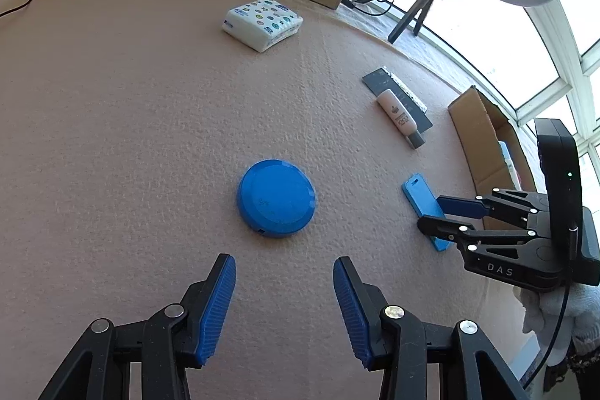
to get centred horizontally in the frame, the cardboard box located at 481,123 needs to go left.
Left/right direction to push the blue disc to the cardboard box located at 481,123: right.
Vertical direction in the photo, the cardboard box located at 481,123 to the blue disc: down.
